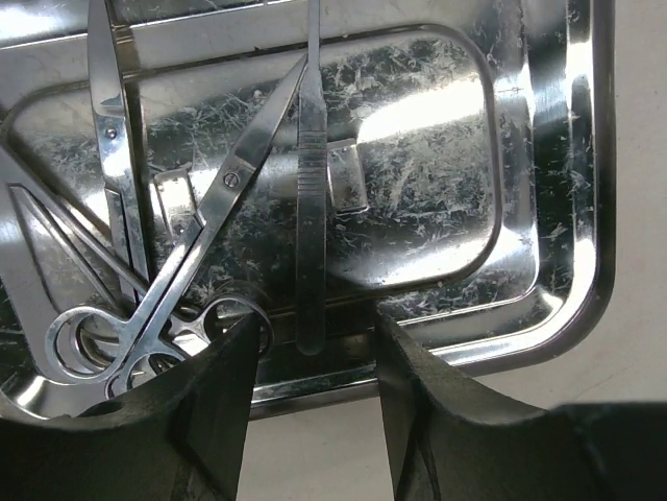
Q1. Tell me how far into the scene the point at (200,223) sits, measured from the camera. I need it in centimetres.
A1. 14.4 centimetres

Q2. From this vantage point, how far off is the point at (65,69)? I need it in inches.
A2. 5.1 inches

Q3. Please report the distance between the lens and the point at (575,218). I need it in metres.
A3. 0.152 metres

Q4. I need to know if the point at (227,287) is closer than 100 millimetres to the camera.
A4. Nope

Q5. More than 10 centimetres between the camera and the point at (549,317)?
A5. Yep

